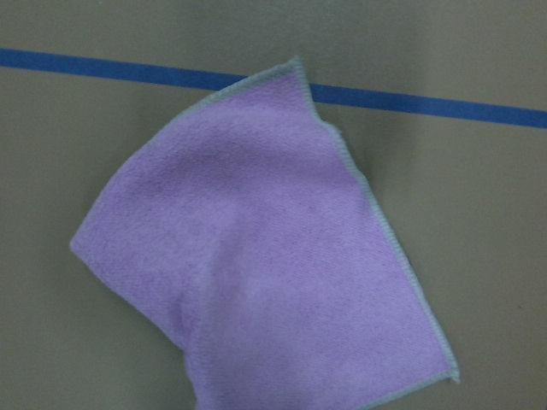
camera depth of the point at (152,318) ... 21.0 cm
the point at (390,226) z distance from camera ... 24.4 cm
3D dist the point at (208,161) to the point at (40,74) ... 11.1 cm
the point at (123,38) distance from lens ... 22.5 cm
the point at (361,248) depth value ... 24.5 cm
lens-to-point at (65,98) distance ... 23.1 cm
